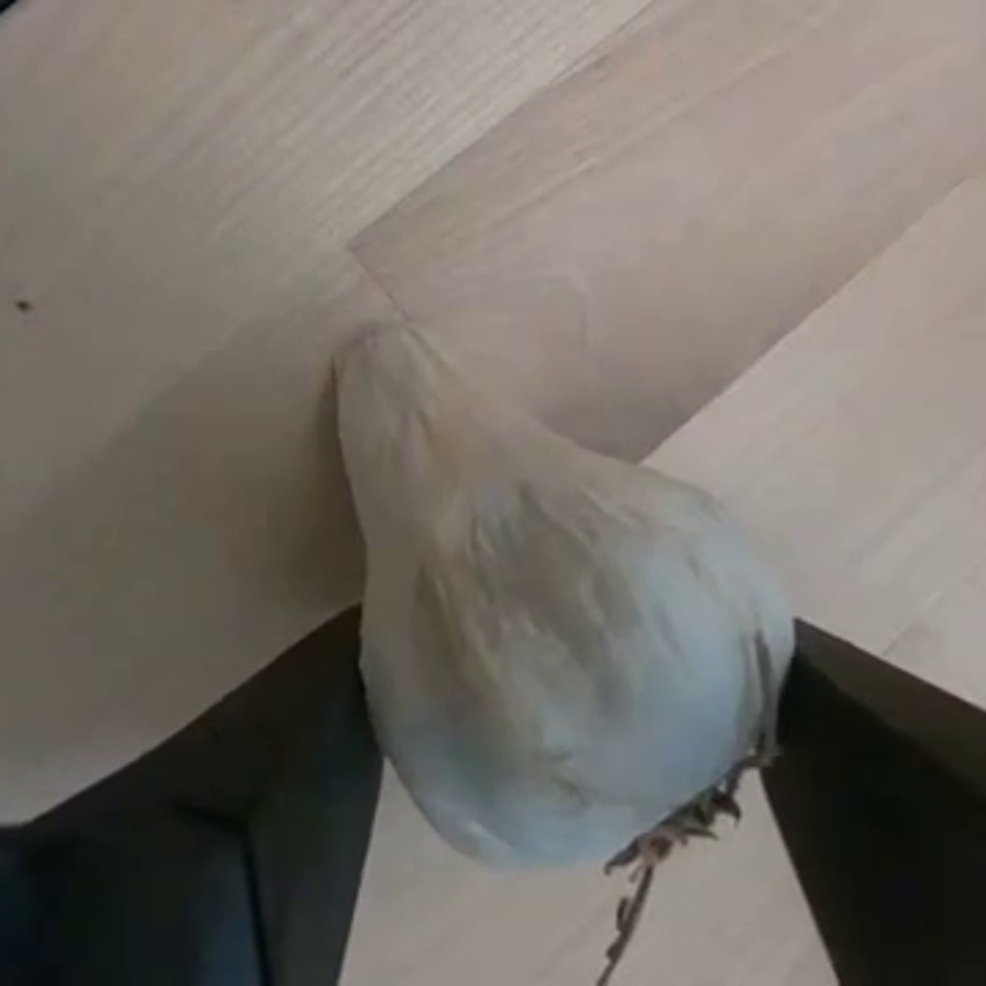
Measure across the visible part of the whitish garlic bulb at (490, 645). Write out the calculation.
Real span ~ 4.0 cm
Edges: (396, 766), (633, 464)
Span in pixels = sqrt((633 - 396)**2 + (766 - 464)**2) = 384 px
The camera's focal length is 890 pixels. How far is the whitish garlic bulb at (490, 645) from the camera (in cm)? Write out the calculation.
Depth = focal length * real span / span in pixels = 890 * 4.0 / 384 = 9.3 cm
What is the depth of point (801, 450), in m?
0.128
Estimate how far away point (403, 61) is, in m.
0.116
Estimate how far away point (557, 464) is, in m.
0.093
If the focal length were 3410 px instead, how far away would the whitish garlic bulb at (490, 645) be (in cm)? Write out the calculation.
Depth = focal length * real span / span in pixels = 3410 * 4.0 / 384 = 35.5 cm
